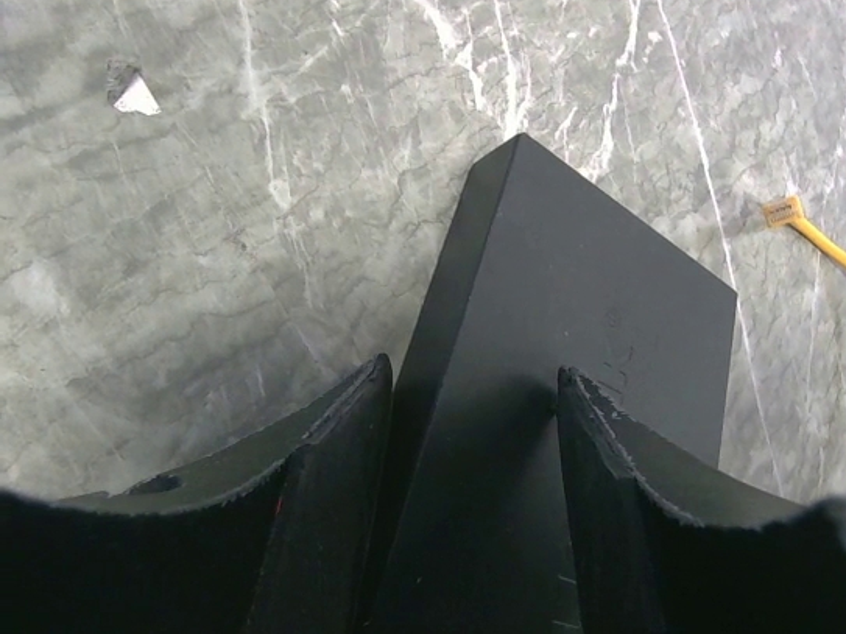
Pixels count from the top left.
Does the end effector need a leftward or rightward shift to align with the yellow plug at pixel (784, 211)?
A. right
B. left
A
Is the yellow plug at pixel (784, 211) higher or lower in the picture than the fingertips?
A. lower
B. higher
B
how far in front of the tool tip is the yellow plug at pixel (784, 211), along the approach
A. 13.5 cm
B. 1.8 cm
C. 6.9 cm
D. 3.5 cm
A
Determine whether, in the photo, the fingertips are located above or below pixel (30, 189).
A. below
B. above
A
